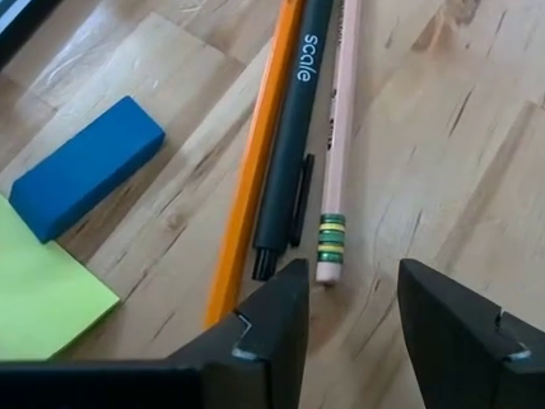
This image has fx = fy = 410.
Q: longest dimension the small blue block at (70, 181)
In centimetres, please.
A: 4.9cm
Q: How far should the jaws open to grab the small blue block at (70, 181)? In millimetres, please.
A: 21mm
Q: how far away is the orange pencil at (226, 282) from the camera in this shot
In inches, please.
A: 4.7in
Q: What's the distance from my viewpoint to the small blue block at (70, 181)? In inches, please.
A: 4.9in
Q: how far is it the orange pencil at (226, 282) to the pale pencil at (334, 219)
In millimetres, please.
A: 36mm
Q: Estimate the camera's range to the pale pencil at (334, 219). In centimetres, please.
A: 12.4cm
